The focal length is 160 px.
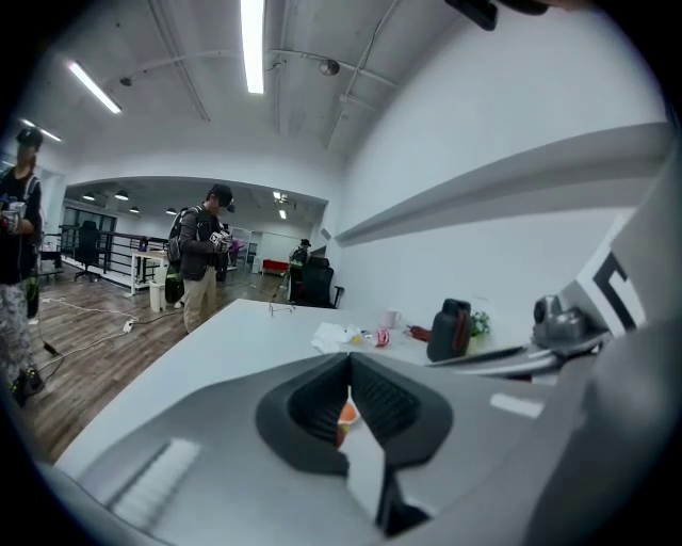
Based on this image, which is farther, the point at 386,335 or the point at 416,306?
the point at 416,306

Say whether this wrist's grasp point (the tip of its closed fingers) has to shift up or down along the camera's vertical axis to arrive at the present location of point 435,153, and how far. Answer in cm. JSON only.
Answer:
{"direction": "up", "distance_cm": 69.8}

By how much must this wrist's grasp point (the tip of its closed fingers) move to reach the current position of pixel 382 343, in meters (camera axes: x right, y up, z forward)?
(0.127, -0.196, 0.413)

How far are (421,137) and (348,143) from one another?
2038 millimetres

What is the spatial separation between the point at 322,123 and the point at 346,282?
2572 mm

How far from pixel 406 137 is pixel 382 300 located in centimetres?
129.2

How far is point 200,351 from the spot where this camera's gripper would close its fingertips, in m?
0.453

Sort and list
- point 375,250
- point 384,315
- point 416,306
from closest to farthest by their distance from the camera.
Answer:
point 384,315
point 416,306
point 375,250

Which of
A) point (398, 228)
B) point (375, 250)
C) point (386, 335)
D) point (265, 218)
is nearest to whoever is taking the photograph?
point (386, 335)

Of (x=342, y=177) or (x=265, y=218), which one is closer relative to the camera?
(x=342, y=177)

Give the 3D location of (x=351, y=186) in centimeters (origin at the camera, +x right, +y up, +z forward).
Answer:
(11.5, 122.3, 211.5)

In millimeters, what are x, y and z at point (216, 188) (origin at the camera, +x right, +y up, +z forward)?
(-1069, 714, 1065)

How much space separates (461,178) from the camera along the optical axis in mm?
548

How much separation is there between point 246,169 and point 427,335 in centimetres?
302.7

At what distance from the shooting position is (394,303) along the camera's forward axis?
1101mm

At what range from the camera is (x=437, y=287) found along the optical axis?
78.0 cm

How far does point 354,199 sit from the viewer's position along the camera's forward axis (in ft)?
6.143

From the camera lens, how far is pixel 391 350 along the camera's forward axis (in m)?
0.513

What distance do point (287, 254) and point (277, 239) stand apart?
515 mm

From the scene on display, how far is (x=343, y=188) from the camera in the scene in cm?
248.3

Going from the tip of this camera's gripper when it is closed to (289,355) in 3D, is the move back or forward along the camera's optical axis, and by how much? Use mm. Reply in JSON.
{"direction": "forward", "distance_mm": 299}

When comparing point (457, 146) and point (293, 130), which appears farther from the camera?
point (293, 130)

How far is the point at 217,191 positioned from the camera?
1.063 meters

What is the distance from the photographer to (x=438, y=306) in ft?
2.457

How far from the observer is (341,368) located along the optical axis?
94 millimetres

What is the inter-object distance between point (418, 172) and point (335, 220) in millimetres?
1913

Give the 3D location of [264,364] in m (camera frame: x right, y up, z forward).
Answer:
(-0.196, -0.231, 0.349)
